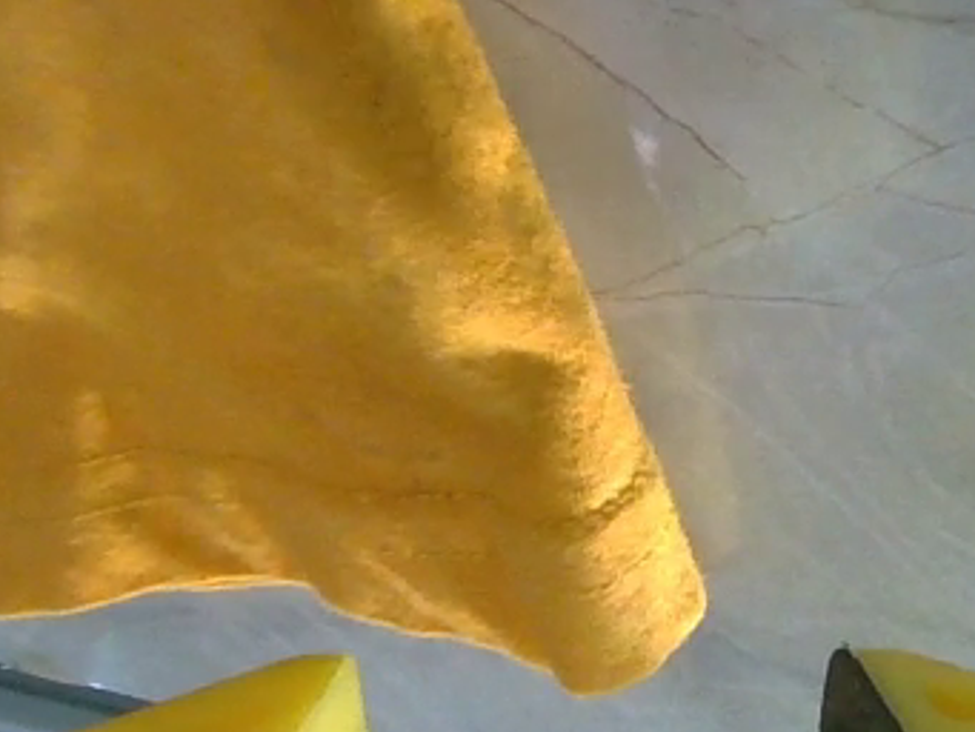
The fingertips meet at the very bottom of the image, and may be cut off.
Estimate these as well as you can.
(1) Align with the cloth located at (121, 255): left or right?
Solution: left
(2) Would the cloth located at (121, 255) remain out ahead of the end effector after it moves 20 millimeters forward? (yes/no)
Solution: yes
